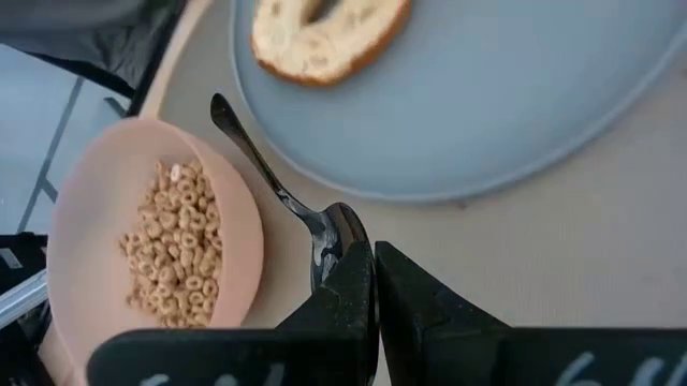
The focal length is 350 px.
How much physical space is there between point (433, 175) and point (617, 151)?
0.284ft

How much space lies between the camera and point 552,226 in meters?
0.174

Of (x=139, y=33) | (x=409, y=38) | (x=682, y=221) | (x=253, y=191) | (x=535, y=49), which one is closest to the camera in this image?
(x=682, y=221)

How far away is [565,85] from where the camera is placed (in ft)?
0.558

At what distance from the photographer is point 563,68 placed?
0.562 feet

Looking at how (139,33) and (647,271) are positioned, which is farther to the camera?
(139,33)

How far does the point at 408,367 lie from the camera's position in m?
0.070

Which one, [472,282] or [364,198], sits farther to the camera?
[364,198]

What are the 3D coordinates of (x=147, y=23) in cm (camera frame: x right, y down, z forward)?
(-17.8, -16.0, 31.9)

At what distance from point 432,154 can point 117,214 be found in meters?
0.232

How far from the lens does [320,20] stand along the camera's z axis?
229 mm

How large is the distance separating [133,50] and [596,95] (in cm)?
37.2

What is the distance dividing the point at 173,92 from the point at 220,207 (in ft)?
0.550

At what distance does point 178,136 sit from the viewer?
0.224 metres

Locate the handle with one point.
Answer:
(252, 150)

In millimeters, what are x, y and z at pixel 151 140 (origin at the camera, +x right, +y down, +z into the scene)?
(-130, -37, 239)

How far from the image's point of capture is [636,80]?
0.156 m

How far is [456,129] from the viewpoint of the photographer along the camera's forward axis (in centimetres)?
19.1
